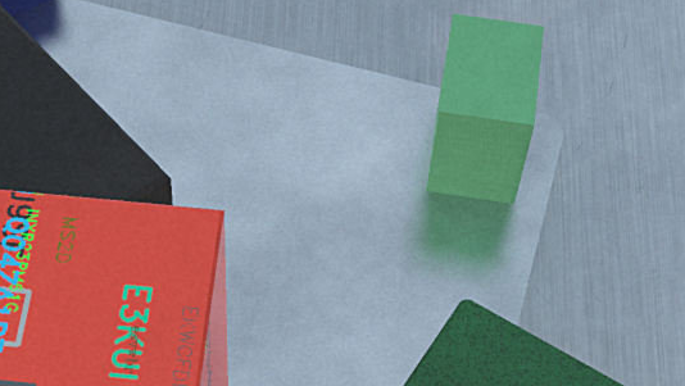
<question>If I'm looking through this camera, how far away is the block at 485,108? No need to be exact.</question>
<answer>551 mm</answer>
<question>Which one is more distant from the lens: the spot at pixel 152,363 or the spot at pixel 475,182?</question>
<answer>the spot at pixel 475,182</answer>
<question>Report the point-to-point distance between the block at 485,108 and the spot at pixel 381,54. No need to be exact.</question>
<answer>85 mm</answer>
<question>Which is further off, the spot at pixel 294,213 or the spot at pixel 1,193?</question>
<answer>the spot at pixel 294,213</answer>
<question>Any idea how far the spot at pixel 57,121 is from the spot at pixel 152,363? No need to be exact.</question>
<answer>214 mm</answer>
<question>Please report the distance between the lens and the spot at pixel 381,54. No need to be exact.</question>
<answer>624 mm</answer>
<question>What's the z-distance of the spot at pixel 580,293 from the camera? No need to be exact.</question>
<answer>571 mm</answer>
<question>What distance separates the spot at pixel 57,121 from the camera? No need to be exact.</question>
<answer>521 mm</answer>
